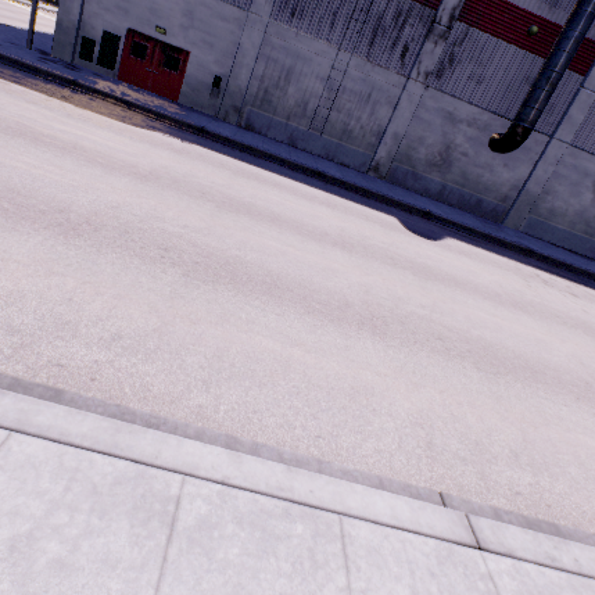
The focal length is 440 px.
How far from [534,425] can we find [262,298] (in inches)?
171

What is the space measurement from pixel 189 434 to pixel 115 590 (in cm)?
145

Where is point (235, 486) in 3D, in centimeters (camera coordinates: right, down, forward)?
(-48, 141, 351)

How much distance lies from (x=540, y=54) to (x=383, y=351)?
20.8 m

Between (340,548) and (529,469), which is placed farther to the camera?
(529,469)

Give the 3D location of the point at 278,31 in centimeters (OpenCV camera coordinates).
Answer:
(-90, -1229, 1930)

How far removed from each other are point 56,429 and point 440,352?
5960mm

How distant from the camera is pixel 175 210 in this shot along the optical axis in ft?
28.9

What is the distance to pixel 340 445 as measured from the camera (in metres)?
4.76

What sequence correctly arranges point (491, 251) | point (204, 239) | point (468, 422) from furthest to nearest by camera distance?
1. point (491, 251)
2. point (204, 239)
3. point (468, 422)

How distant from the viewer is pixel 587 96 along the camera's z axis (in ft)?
68.8

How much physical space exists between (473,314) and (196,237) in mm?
6241

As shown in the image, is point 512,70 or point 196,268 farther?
point 512,70

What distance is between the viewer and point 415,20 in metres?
19.3

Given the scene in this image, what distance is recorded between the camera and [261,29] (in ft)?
62.5

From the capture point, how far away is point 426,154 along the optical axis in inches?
874

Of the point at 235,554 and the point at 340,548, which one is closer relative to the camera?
the point at 235,554

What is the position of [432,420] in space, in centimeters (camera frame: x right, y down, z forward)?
(168, 151, 578)

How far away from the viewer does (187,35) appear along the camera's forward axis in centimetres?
1922

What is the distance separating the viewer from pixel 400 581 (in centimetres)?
339

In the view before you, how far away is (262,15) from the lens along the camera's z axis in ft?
61.5

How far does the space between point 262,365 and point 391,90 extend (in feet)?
63.6

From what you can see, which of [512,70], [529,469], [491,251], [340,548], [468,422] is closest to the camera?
[340,548]
